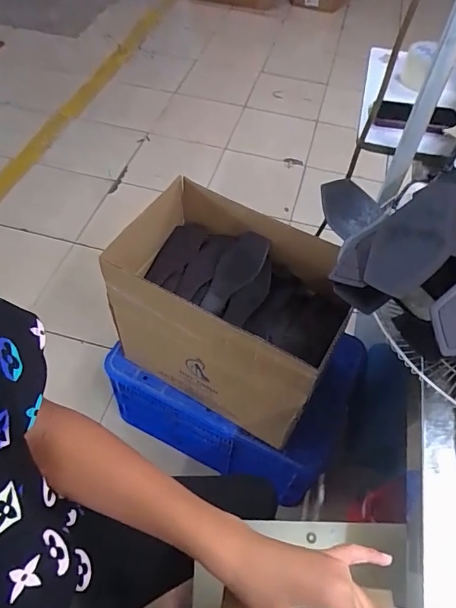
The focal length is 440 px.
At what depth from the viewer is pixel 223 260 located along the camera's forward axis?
981mm

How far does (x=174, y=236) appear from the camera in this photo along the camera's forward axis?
1.015 m

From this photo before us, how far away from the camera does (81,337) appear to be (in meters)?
1.489

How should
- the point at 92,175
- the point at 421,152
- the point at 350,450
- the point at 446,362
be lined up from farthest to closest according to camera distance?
the point at 92,175
the point at 350,450
the point at 421,152
the point at 446,362

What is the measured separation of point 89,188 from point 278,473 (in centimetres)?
158.7

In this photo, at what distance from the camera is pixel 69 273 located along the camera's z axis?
5.525ft

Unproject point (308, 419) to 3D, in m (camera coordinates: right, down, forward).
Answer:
(0.210, 0.301, 1.150)

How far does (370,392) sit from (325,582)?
0.775 metres

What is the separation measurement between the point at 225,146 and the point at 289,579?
2.036 metres

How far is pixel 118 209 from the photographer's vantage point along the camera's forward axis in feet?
6.762

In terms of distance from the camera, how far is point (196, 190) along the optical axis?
97.1 cm

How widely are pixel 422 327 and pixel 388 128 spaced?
1.479 ft

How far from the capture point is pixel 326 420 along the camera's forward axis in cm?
113.1

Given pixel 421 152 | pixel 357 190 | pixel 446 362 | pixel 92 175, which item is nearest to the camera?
pixel 446 362

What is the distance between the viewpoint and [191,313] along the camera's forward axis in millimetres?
776

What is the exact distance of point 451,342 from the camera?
42.9cm

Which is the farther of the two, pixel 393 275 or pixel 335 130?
pixel 335 130

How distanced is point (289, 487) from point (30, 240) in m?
1.350

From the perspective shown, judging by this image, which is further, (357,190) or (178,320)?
(178,320)

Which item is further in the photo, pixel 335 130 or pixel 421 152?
pixel 335 130

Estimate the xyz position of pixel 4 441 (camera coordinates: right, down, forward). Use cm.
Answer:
(-17.7, 10.9, 35.0)

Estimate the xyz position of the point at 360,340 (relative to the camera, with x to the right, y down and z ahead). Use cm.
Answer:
(34.3, 9.5, 114.7)

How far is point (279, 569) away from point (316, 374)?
0.385 metres
